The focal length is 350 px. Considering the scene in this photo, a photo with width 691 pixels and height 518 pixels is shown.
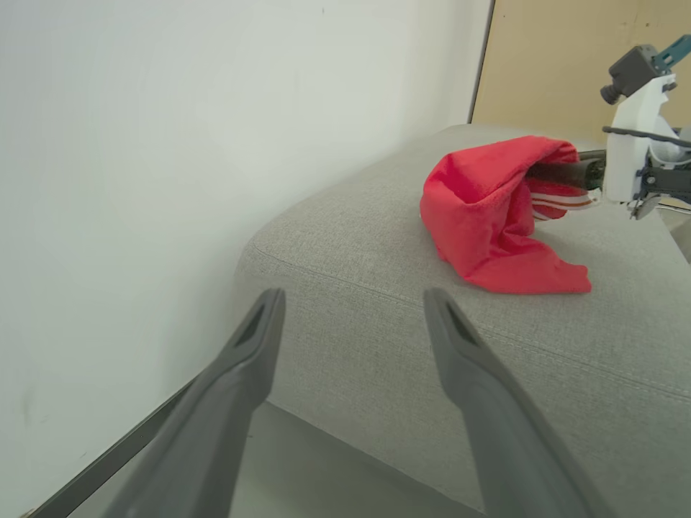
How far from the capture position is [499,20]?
141.9 cm

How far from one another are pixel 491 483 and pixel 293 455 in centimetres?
53.6

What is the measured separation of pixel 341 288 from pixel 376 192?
7.39 inches

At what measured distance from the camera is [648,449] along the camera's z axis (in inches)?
9.96

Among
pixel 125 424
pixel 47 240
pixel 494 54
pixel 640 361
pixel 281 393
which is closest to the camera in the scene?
pixel 640 361

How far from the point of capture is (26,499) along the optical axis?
15.88 inches

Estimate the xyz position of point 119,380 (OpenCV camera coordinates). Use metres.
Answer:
(-0.298, 0.162, 0.472)

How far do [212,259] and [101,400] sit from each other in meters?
0.229

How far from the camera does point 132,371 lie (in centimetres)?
48.5

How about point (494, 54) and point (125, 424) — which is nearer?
point (125, 424)

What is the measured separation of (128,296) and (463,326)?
0.466m

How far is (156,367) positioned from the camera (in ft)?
1.703

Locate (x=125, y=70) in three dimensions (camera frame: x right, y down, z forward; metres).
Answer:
(-0.226, -0.193, 0.356)

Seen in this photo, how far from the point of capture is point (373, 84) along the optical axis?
30.88 inches

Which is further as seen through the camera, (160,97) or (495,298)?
(160,97)

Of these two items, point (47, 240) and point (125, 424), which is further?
point (125, 424)

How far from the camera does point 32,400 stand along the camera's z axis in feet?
1.249

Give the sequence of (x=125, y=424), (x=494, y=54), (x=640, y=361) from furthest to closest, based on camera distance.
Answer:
(x=494, y=54)
(x=125, y=424)
(x=640, y=361)

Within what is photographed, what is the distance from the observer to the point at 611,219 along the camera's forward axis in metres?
0.429

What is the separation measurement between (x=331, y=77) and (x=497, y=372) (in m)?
0.678

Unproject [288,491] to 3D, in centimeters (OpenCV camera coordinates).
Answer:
(-7.7, 31.9, 48.5)

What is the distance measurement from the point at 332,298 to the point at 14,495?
0.427 metres

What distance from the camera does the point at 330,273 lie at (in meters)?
0.367
